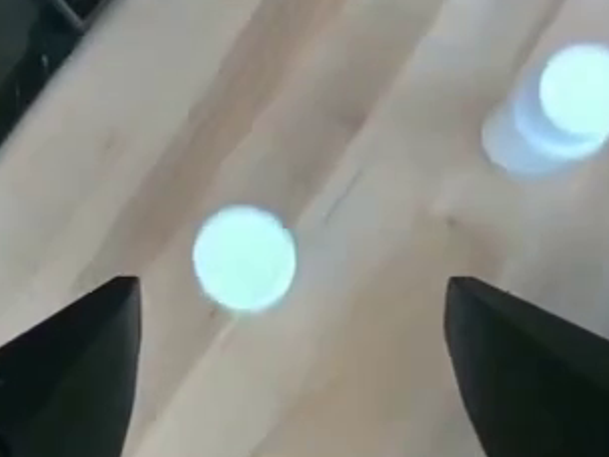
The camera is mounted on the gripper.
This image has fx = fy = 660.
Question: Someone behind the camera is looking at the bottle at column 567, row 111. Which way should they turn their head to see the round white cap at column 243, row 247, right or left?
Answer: left

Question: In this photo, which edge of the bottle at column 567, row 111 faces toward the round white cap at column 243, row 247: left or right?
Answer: left

